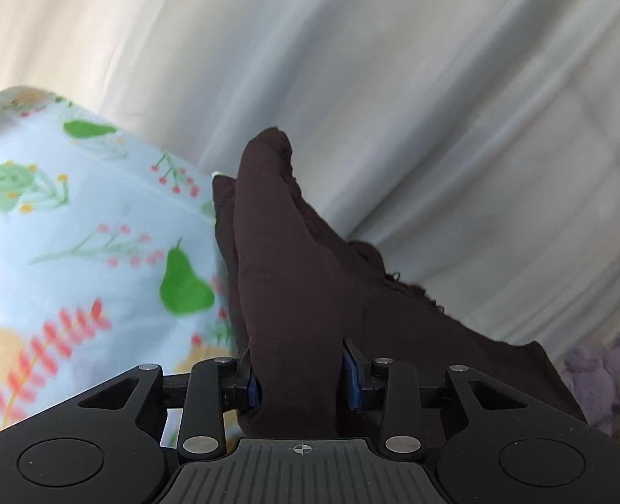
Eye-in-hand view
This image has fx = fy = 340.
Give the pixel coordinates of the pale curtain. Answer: x=392, y=97
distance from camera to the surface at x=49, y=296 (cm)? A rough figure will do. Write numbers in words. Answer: Twenty-three centimetres
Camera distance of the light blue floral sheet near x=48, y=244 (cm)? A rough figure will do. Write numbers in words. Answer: Twenty-six centimetres
